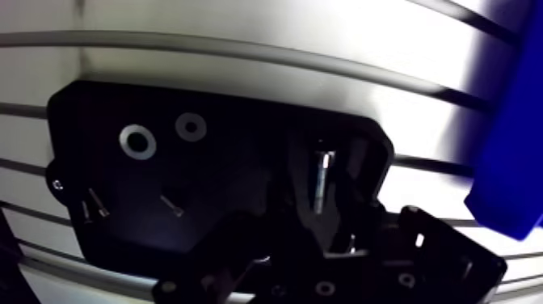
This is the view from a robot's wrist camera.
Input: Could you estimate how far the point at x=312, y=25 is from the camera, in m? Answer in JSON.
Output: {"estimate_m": 0.144}
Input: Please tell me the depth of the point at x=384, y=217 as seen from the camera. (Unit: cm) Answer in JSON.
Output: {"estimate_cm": 12.6}
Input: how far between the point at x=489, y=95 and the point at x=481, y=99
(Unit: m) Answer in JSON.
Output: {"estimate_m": 0.006}
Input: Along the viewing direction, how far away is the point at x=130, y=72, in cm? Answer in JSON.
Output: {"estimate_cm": 15.7}
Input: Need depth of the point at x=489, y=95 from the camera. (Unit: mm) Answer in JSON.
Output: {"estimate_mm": 159}
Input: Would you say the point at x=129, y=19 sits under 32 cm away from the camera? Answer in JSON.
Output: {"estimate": true}
